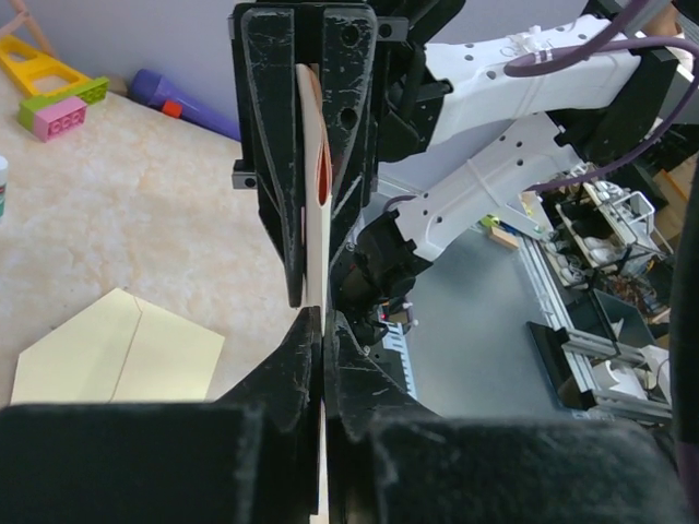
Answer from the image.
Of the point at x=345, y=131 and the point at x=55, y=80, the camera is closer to the point at x=345, y=131.
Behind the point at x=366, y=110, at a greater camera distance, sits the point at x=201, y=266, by 356 millimeters.
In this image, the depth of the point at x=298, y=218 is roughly 195 millimeters.
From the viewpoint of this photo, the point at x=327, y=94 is 198 millimeters away.
